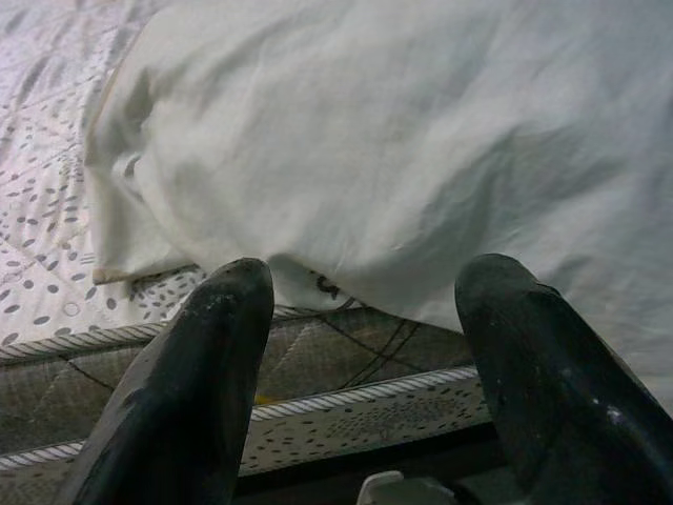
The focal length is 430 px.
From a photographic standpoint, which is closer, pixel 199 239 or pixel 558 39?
pixel 558 39

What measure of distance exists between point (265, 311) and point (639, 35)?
181 millimetres

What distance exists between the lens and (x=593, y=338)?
2.57 inches

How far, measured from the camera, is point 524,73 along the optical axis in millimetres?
177

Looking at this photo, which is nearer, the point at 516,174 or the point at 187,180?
the point at 516,174

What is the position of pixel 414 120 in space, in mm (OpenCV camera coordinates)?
(33, -59, 191)

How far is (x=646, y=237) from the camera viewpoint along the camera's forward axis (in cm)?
17.3

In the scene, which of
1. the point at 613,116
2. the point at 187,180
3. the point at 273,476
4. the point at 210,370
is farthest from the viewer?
the point at 273,476

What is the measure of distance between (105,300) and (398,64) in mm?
211

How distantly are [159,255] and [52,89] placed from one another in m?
0.306

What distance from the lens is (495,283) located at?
88 millimetres

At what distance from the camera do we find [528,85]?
0.176 m

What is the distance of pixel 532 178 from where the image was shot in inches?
7.11

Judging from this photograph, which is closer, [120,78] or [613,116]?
[613,116]

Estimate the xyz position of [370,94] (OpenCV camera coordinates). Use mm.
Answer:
(14, -73, 196)

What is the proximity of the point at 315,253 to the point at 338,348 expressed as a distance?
0.079 m

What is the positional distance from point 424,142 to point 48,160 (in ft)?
1.063

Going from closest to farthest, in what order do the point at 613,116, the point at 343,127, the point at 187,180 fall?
the point at 613,116, the point at 343,127, the point at 187,180

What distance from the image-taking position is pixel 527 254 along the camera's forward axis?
195 mm

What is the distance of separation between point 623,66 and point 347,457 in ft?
1.186

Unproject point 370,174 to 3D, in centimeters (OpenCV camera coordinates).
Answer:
(1.4, -3.7, 19.9)

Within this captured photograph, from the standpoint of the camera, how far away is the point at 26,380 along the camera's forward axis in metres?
0.239

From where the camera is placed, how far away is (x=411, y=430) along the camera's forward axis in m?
0.376
